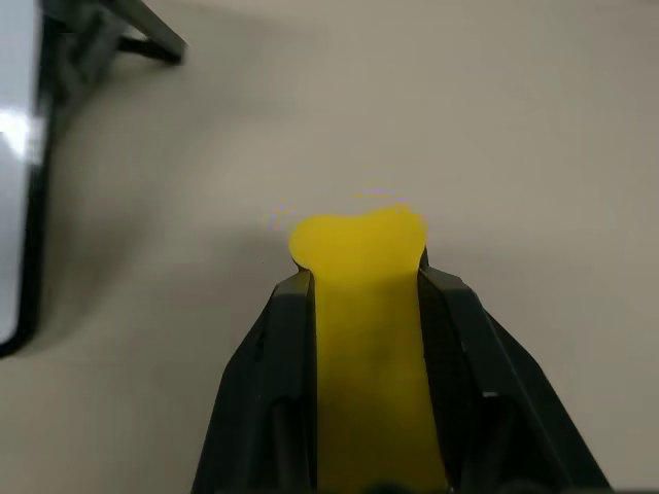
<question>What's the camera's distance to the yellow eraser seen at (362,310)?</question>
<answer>9.0 cm.</answer>
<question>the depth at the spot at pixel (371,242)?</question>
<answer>10.0 cm.</answer>
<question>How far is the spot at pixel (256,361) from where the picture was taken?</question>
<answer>6.6 cm.</answer>
